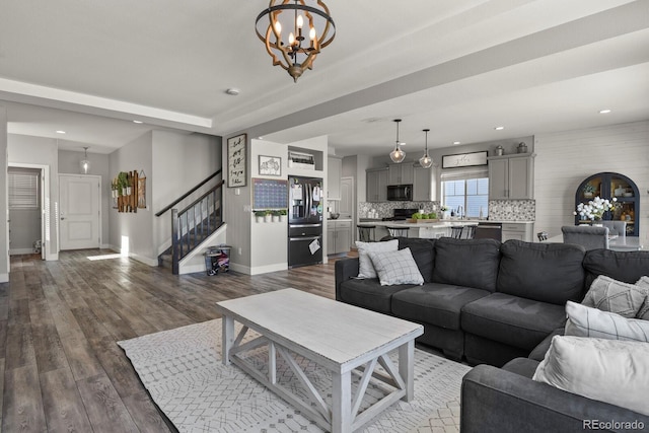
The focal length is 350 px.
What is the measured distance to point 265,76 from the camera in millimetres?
4086

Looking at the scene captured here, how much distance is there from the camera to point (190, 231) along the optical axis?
22.5 feet

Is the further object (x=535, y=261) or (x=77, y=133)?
(x=77, y=133)

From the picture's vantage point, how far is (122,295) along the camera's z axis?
182 inches

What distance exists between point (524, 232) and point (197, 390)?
22.7 feet

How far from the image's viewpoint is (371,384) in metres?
2.28

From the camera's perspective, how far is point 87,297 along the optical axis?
4.55 meters

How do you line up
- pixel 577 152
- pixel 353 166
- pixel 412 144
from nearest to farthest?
1. pixel 577 152
2. pixel 412 144
3. pixel 353 166

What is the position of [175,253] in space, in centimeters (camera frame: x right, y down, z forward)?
(-261, 64, 607)

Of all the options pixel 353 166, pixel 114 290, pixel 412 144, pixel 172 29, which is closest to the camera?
pixel 172 29

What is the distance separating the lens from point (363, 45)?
3279 mm

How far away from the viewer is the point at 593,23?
7.88 ft

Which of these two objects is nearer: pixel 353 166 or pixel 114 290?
pixel 114 290

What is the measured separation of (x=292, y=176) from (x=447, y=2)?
174 inches

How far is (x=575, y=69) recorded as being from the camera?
9.25 ft

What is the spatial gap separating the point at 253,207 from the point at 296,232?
112 cm

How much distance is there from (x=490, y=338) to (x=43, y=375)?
10.4 feet

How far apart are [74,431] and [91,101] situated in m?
4.44

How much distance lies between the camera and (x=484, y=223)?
7.61 meters

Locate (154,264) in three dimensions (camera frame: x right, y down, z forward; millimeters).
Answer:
(-3400, 954, 6922)

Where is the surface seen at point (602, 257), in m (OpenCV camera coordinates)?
(1.98, 0.29, 2.46)

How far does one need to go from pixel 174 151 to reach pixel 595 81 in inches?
276

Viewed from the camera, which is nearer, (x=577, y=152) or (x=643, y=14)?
(x=643, y=14)
